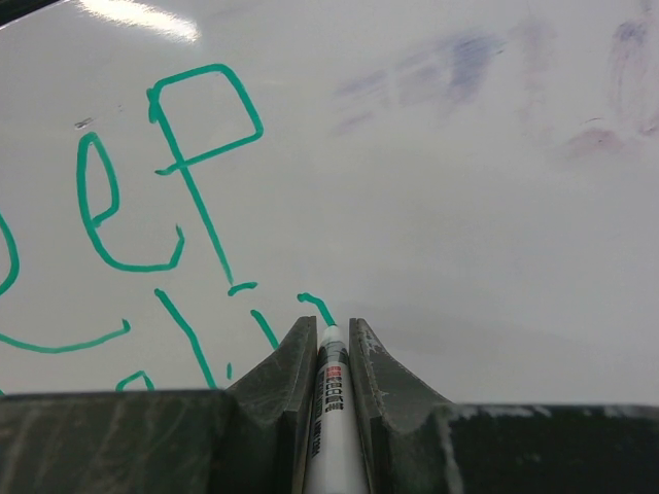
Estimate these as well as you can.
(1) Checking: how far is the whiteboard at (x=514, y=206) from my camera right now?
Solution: 0.169 m
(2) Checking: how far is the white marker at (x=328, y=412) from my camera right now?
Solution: 0.090 m
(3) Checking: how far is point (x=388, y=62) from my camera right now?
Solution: 0.148 m
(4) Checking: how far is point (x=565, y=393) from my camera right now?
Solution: 0.203 m
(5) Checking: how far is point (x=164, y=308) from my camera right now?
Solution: 0.164 m
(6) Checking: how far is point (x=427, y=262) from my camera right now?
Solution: 0.172 m
